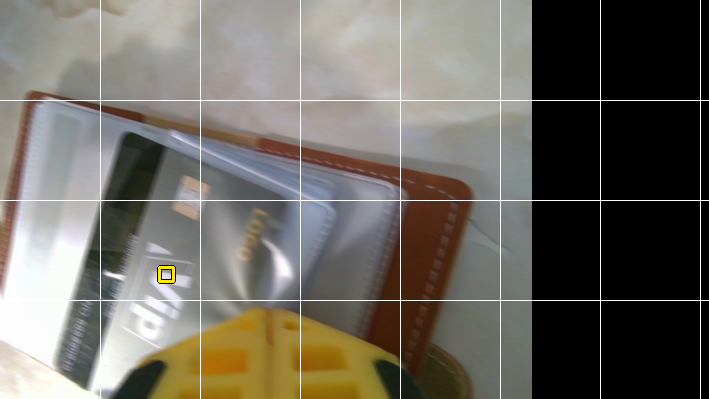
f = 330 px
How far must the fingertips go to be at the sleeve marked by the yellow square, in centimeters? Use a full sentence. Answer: The distance separating the sleeve marked by the yellow square from the fingertips is 3.4 cm.
